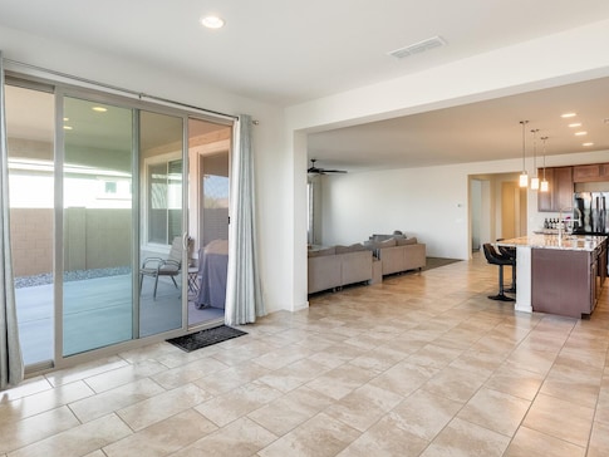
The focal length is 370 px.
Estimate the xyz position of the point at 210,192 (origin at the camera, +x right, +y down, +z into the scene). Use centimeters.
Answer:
(-118, -45, 459)

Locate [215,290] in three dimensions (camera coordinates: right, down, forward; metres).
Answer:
(-1.17, 0.80, 4.86)

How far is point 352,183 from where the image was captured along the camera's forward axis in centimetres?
1249

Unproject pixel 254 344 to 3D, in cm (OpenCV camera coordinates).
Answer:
(-52, 118, 385)

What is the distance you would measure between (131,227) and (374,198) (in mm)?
9240

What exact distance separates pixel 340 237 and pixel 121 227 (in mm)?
9685

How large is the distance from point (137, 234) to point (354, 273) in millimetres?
3934

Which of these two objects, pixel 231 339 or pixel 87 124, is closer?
pixel 87 124

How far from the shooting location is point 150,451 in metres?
2.12

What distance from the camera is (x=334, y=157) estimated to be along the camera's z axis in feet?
30.4

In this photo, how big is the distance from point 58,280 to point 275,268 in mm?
2579

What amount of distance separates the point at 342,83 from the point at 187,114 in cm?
174

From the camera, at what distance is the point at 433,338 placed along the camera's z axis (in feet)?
13.4

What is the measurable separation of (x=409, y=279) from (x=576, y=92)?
427 centimetres

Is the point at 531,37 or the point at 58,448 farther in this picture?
the point at 531,37

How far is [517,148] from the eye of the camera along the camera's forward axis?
8.00 m

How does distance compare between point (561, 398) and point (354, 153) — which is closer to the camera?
point (561, 398)

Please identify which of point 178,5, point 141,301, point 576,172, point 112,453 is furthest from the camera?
point 576,172

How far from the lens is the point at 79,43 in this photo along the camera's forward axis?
10.00ft

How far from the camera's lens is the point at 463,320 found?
15.6 ft

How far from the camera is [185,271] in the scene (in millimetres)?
4045

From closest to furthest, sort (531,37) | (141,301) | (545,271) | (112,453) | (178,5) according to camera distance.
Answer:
1. (112,453)
2. (178,5)
3. (531,37)
4. (141,301)
5. (545,271)

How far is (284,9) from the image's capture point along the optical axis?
2.56 m
